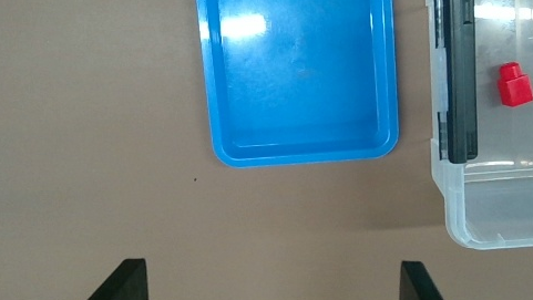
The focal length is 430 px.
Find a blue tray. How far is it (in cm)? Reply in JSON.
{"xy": [295, 3], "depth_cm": 60.9}
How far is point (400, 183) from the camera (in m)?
0.645
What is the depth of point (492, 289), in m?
0.667
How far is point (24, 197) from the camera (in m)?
0.665
